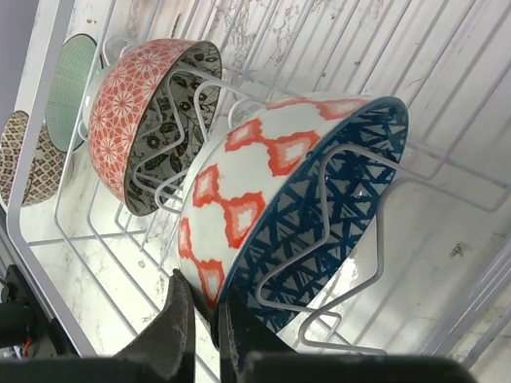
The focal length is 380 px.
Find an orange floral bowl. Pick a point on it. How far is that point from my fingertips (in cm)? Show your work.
Where the fingertips would meet: at (211, 287), depth ≈ 14.9 cm
Orange floral bowl: at (133, 125), depth ≈ 19.2 cm
Forward = object depth - fingertip depth = 19.2 - 14.9 = 4.3 cm
Right of the fingertips ≈ -4.0 cm
Down from the fingertips ≈ -7.5 cm
Total distance = √(forward² + right² + down²) = √(4.3² + (-4.0)² + (-7.5)²) = 9.5 cm
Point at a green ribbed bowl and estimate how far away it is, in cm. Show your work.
Pixel: (79, 49)
Edges: (60, 150), (78, 34)
Size in the image = √((78 - 60)² + (150 - 34)²) = 117 px
Real size ≈ 11.2 cm
Depth = focal length × real size / size in the image = 380 × 11.2 / 117 = 36.4 cm
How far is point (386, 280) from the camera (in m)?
0.224
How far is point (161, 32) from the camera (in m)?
0.366
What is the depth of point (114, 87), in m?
0.199
